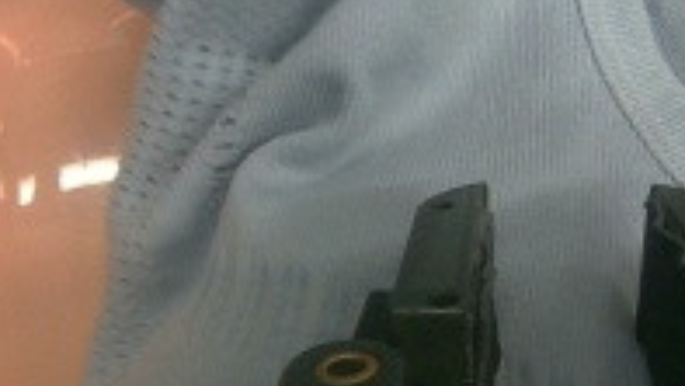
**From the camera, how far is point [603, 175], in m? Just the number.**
0.121

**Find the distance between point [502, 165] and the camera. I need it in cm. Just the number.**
12.6

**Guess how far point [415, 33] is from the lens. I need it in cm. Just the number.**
13.3

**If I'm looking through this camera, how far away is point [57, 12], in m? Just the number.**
0.198

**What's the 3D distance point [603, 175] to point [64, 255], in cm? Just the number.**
12.0

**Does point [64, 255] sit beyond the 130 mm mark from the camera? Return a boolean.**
True

